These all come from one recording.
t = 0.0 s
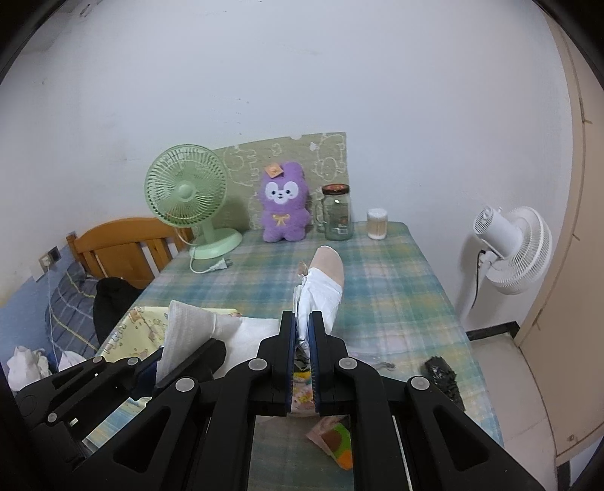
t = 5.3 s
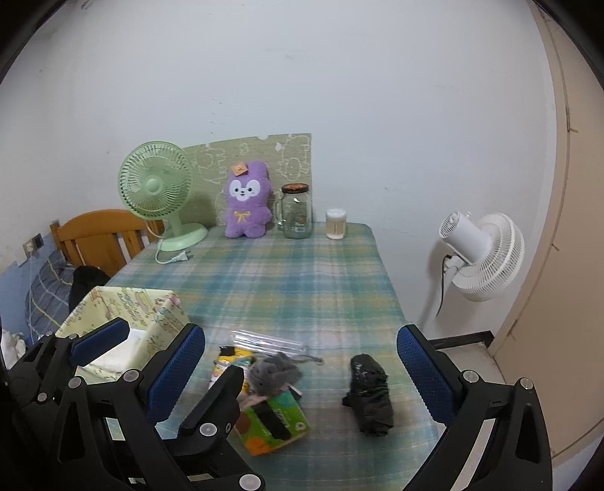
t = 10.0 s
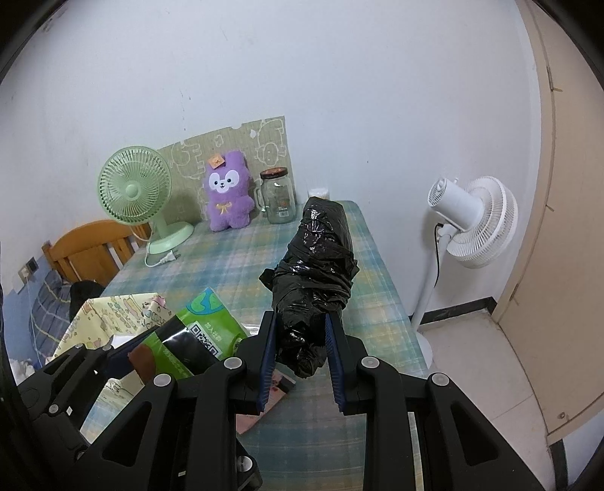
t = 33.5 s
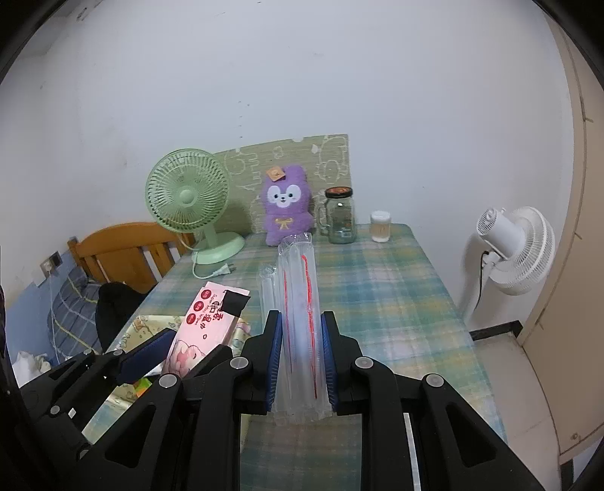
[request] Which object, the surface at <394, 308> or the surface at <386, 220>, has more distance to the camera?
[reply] surface at <386, 220>
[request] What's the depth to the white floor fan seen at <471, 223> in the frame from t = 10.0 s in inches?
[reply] 20.2
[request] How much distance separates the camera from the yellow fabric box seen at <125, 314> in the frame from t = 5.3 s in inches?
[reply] 12.1
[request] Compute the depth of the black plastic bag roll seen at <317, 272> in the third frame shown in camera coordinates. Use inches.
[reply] 5.0
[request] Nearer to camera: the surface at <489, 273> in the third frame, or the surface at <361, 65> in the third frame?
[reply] surface at <361, 65> in the third frame
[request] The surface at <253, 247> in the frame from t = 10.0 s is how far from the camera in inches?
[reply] 21.1
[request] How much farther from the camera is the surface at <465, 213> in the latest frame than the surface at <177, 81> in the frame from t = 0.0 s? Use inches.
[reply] 5.3
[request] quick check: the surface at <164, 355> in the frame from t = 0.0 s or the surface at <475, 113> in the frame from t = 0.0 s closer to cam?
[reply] surface at <164, 355> in the frame from t = 0.0 s
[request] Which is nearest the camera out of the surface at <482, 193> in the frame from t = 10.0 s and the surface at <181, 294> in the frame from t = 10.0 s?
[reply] surface at <181, 294> in the frame from t = 10.0 s
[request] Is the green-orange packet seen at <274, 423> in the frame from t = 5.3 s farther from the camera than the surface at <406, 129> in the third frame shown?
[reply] No
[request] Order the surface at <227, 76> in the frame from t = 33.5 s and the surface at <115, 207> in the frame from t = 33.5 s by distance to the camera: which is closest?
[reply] surface at <227, 76> in the frame from t = 33.5 s
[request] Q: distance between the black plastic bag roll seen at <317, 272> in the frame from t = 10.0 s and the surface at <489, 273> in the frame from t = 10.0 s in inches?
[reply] 48.3
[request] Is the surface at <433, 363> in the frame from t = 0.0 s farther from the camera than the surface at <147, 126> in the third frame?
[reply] No
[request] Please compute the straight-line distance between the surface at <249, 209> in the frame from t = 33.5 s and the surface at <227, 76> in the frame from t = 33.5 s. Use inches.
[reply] 17.0
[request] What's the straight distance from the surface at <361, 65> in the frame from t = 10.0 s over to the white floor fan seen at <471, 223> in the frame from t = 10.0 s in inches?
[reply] 21.3
